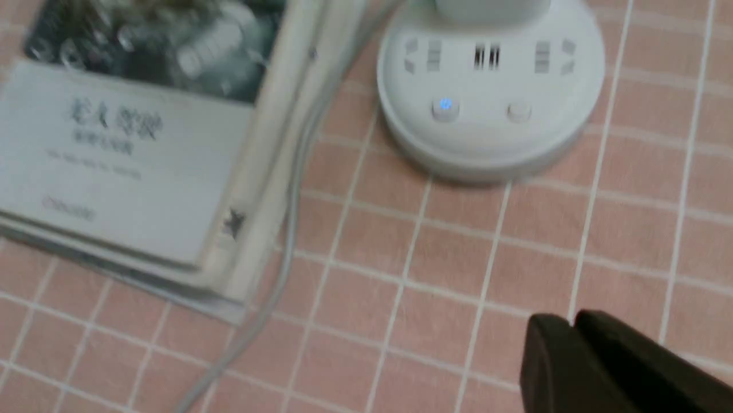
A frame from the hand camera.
what is distance between the surface at (168,302) and the surface at (87,356)
Give it in centimeters. 6.1 cm
is the camera less than 10 cm away from the surface at (69,214)
Write 1 for yes and 0 for no. 0
Any idea how far the surface at (7,220) is from the surface at (170,74) in centimeters? 14.2 cm
Is the camera more than 50 cm away from the surface at (51,253)? Write 1 for yes and 0 for no. 0
